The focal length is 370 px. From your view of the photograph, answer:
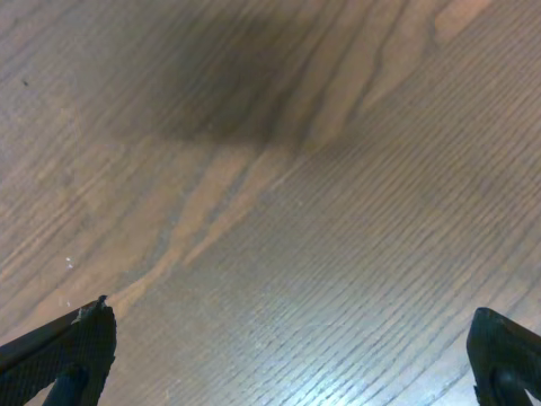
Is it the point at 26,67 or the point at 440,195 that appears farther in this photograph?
the point at 26,67

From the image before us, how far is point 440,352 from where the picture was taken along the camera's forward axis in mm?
222

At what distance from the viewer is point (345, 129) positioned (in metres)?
0.24

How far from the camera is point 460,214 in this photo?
8.84 inches

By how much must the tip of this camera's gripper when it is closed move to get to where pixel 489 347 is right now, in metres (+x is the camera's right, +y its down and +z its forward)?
(0.047, 0.000, -0.011)

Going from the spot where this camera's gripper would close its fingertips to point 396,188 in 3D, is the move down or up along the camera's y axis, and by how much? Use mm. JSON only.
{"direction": "up", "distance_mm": 43}

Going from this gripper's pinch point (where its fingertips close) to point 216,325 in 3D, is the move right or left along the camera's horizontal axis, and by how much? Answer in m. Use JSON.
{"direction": "left", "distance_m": 0.039}

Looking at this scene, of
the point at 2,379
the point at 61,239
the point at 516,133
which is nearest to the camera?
the point at 2,379

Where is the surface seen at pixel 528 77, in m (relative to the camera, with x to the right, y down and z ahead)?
(0.164, -0.080, 0.223)

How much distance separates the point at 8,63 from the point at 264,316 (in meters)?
0.26

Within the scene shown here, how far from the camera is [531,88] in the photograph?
0.22 m

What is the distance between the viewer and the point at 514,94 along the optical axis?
0.22 metres

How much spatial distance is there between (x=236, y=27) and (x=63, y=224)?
7.13 inches

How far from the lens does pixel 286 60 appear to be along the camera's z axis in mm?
244

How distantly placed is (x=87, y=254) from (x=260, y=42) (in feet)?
0.61

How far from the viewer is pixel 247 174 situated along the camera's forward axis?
244mm

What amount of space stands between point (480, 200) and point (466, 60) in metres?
0.09

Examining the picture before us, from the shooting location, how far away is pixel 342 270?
0.763ft

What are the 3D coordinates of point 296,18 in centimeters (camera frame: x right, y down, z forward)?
(1.8, -12.4, 24.5)

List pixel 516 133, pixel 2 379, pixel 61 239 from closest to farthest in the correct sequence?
1. pixel 2 379
2. pixel 516 133
3. pixel 61 239

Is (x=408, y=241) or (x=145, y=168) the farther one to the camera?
(x=145, y=168)

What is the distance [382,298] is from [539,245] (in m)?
0.10

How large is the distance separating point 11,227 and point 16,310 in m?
0.06

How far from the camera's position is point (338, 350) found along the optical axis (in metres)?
0.23

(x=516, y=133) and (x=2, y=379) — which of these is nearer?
(x=2, y=379)

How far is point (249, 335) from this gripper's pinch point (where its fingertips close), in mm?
153

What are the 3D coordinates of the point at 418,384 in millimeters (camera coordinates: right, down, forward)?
(92, 113, 223)
